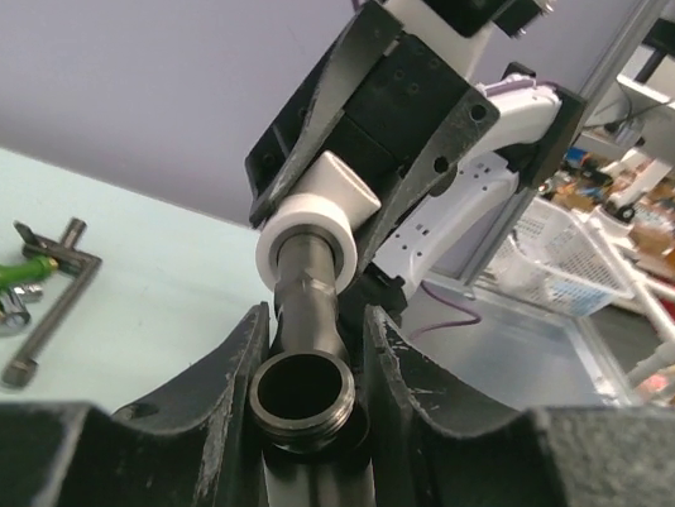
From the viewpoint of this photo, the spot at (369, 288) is 543 mm away.
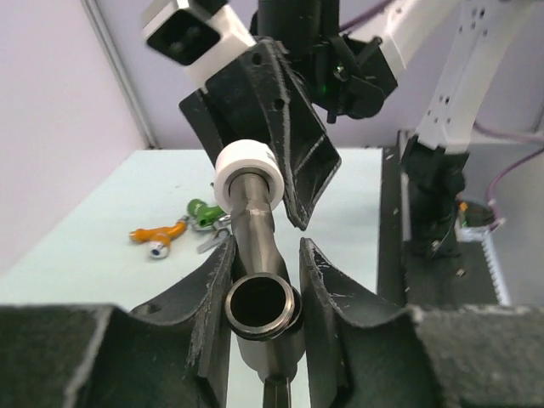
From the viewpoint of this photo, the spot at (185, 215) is 699 mm away.
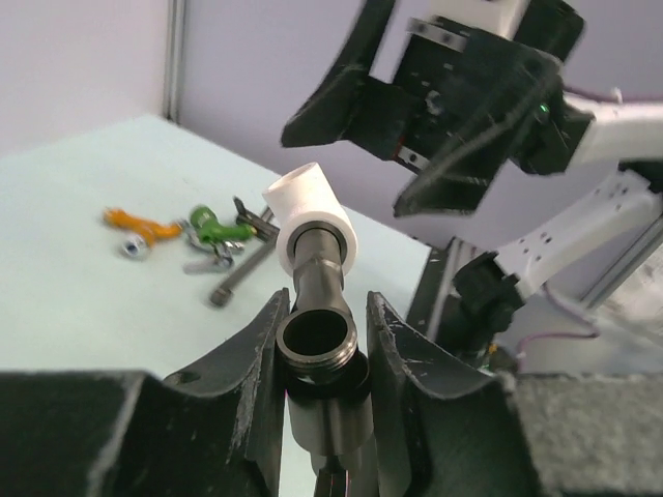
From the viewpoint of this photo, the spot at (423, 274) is 744 mm away.
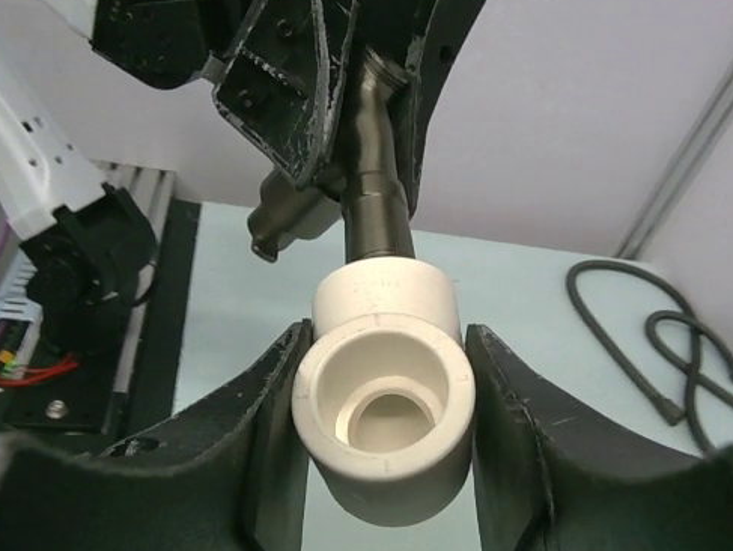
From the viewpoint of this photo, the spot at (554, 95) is 772 mm away.
